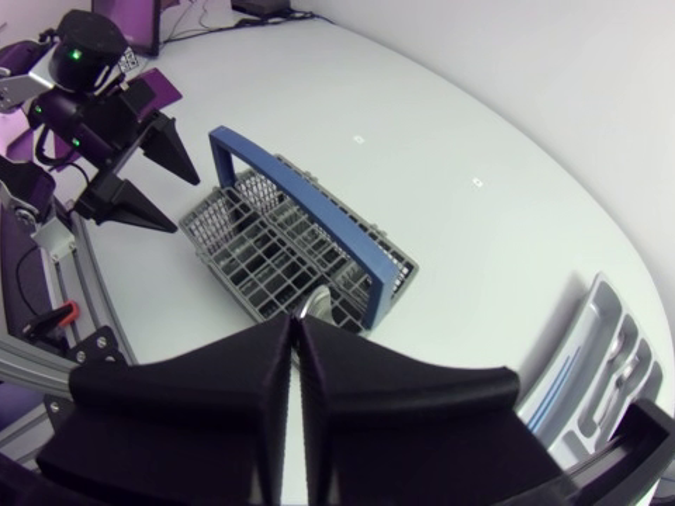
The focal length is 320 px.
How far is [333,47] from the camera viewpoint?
30.04 inches

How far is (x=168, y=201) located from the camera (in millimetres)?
472

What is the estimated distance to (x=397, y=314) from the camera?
0.41m

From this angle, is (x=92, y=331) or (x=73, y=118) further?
(x=92, y=331)

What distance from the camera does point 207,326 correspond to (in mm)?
383

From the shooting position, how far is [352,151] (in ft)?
1.81

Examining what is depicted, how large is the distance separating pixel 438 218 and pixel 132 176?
546 mm

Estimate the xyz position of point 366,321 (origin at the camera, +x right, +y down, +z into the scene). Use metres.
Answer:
(0.025, 0.058, 0.268)

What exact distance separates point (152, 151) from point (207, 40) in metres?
0.75

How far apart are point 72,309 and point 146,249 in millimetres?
153

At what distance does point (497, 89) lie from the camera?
2.086 feet

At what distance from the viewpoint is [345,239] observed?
0.21m

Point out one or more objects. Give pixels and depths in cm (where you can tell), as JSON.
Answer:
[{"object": "basket", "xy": [300, 253], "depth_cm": 30.9}, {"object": "organizer", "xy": [603, 349]}]

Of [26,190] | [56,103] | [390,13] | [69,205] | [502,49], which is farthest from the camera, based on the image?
[390,13]

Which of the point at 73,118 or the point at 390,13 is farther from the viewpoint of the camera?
the point at 390,13

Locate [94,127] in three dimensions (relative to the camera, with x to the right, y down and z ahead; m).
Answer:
(-0.213, -0.111, 0.207)

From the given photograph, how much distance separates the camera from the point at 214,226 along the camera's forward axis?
13.40 inches

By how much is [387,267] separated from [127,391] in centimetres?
18.7
